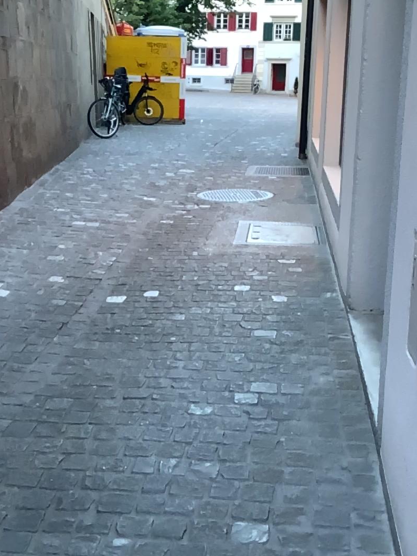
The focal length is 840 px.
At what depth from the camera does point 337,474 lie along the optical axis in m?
2.60

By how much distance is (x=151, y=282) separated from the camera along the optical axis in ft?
15.2

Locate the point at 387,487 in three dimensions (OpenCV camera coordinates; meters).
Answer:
(0.50, 0.58, 2.42)

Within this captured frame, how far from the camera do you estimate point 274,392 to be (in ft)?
10.6

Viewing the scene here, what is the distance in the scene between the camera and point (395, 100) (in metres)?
3.32

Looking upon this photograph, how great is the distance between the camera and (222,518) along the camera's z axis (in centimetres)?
238

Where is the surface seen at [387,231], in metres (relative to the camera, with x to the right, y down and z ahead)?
(0.69, -0.18, 3.28)

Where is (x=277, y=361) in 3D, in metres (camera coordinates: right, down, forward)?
(0.29, 0.34, 3.53)

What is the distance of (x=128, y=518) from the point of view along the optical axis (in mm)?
2381

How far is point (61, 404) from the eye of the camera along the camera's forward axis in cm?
312

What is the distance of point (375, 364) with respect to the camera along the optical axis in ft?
10.4

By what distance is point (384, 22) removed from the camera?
3547 millimetres
